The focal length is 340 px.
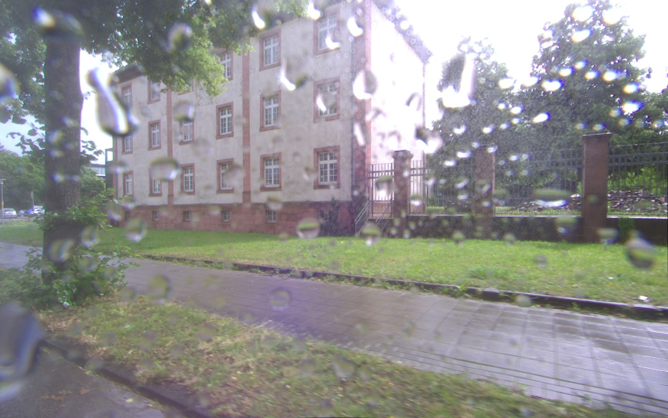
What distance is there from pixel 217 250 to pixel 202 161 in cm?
1396

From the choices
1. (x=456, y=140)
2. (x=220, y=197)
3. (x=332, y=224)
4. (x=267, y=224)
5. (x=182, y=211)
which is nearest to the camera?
(x=332, y=224)

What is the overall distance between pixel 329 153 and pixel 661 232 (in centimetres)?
1301

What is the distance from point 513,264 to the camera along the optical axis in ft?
23.3

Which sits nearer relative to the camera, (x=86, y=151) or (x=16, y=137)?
(x=16, y=137)

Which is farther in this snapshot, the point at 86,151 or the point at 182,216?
the point at 182,216

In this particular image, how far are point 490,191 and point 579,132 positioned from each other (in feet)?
48.1

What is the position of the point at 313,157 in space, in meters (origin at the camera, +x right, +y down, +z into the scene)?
(-1.11, -2.92, 17.87)

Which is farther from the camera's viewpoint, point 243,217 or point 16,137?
point 243,217

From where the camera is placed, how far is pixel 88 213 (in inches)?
218

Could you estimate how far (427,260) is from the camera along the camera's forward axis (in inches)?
310

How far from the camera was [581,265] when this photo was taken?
6838 millimetres

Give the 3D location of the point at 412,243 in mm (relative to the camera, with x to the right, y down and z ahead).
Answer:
(2572, 889, 11230)

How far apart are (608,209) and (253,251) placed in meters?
11.7

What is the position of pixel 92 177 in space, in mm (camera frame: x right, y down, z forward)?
(-3932, -594, 5540)

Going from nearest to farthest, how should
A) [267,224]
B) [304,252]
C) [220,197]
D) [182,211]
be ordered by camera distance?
[304,252] < [267,224] < [220,197] < [182,211]

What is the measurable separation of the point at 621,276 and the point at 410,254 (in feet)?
13.7

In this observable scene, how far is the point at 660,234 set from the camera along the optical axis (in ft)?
35.3

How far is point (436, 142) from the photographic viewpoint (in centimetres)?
3131

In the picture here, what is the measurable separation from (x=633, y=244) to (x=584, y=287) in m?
8.37

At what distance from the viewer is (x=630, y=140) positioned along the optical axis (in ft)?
72.9

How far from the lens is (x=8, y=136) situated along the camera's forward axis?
503 centimetres

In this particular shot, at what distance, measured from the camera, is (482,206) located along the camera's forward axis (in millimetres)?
13515
